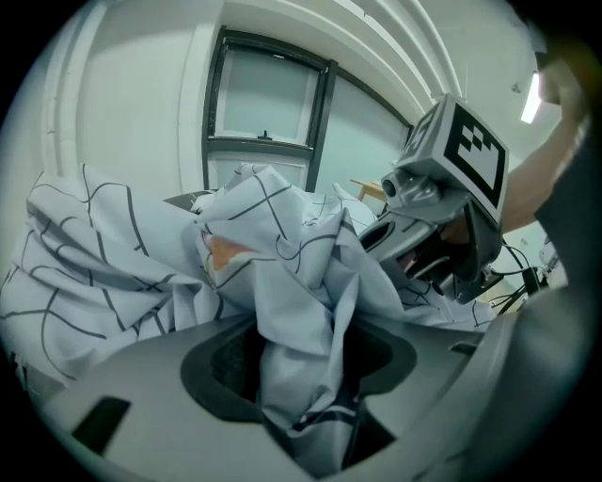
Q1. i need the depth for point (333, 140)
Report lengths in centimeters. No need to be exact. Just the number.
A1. 121

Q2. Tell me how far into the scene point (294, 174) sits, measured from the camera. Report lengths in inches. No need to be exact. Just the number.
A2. 49

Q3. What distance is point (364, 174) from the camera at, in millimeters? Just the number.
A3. 1631

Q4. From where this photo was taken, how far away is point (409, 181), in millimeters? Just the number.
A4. 103

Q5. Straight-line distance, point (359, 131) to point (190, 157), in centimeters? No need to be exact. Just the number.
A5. 160

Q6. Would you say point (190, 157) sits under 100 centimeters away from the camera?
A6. yes

